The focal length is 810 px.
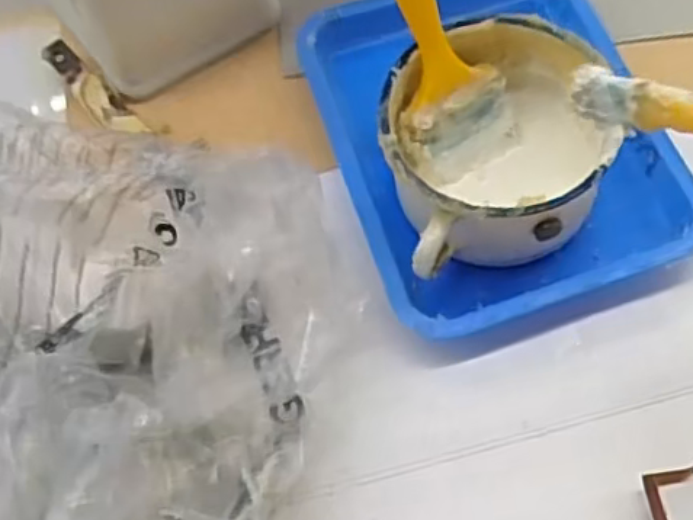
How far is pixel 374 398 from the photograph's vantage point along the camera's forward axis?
49.8 cm

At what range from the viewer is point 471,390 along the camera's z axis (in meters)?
0.50

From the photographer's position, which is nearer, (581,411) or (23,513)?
(23,513)

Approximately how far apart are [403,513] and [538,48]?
30.7cm

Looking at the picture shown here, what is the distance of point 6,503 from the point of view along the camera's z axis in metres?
0.39

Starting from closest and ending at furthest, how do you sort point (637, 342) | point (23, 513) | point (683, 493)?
point (23, 513) < point (683, 493) < point (637, 342)

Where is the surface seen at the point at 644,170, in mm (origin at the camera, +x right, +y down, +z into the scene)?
(209, -63, 550)

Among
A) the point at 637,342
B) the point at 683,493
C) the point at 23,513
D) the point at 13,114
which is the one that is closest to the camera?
the point at 23,513

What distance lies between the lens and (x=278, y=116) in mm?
602

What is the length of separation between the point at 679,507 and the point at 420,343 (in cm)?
17.9

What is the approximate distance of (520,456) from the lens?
485mm

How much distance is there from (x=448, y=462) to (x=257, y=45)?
351 mm

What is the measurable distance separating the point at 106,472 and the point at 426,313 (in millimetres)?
208

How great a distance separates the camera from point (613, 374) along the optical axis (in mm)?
496

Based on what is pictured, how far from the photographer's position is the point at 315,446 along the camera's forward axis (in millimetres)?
485

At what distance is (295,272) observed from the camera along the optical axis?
0.51 meters

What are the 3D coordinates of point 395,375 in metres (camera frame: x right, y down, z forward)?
(0.031, 0.071, 0.502)

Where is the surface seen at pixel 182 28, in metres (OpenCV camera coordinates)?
(-0.115, -0.165, 0.594)

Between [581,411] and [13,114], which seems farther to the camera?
[13,114]

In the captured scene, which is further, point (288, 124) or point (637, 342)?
point (288, 124)

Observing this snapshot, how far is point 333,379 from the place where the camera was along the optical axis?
0.50 metres

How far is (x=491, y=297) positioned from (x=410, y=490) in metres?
0.13

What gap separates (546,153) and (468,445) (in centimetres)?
20.4
